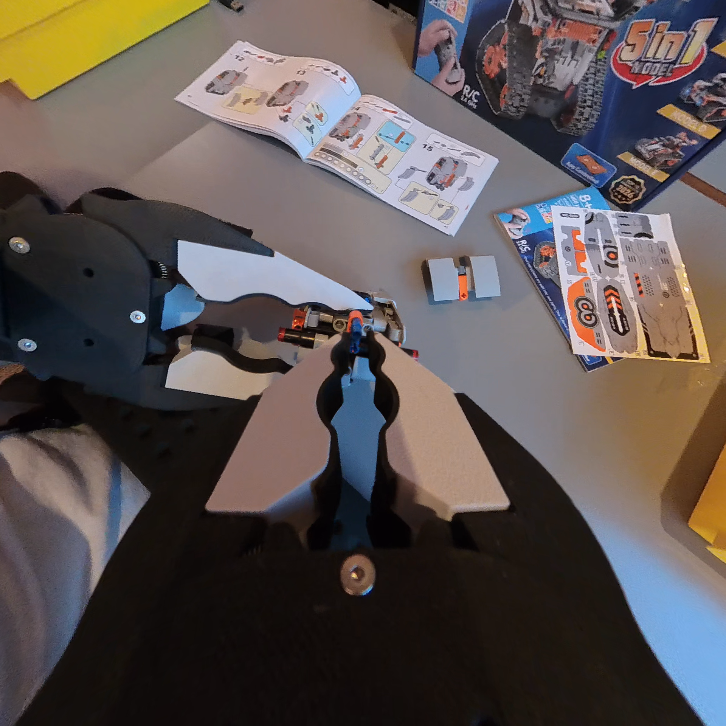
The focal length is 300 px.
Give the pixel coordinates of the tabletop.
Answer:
(471, 393)

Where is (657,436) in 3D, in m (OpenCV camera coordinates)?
(0.255, 0.063, 0.264)

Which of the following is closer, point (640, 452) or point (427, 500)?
point (427, 500)

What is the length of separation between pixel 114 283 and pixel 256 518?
0.407 feet

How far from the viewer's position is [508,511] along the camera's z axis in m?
0.064

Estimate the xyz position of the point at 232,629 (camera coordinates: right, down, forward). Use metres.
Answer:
(-0.019, 0.039, 0.044)

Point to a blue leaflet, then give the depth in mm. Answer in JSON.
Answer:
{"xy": [526, 235], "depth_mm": 317}

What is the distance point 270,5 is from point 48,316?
0.557m

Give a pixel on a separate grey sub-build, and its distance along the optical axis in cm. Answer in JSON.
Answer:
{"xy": [461, 279], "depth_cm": 28.9}

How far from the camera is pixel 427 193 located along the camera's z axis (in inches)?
13.07

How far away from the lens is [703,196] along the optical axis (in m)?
0.348

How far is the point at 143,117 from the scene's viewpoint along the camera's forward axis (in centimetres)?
35.0

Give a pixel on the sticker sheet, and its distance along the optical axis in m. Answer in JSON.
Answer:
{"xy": [628, 286], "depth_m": 0.305}

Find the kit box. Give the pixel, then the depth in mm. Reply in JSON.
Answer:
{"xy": [589, 90], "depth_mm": 285}

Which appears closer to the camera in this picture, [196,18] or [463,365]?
[463,365]

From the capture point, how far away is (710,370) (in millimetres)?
284

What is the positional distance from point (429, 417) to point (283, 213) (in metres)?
0.306

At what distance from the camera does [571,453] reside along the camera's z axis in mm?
257

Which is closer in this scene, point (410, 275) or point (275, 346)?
point (275, 346)

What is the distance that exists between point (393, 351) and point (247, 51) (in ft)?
1.639

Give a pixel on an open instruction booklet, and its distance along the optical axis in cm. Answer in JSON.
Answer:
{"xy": [334, 133], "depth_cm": 34.5}

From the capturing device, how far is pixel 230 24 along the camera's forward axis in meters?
0.405

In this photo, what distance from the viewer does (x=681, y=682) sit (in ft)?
0.697
